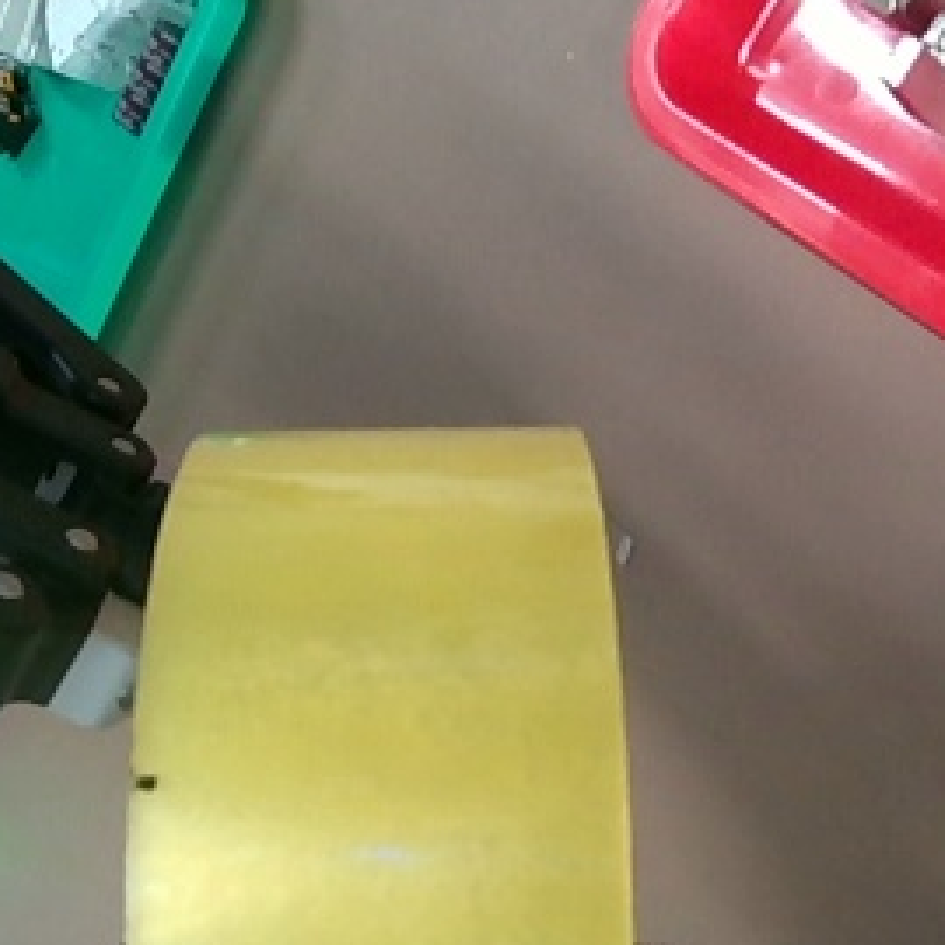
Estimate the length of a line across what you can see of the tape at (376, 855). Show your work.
Physical span ≈ 4.7 cm
Edges: (129, 871), (629, 860)
Span in the image = √((629 − 129)² + (871 − 860)²) = 500 px
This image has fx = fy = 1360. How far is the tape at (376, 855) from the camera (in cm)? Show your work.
Distance from the camera = focal length × physical span ÷ span in the image = 1360 × 4.7 ÷ 500 = 12.8 cm
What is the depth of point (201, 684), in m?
0.132
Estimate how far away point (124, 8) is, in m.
0.643
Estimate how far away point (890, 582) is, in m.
0.391
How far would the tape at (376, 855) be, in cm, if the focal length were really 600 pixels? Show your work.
Distance from the camera = focal length × physical span ÷ span in the image = 600 × 4.7 ÷ 500 = 5.6 cm
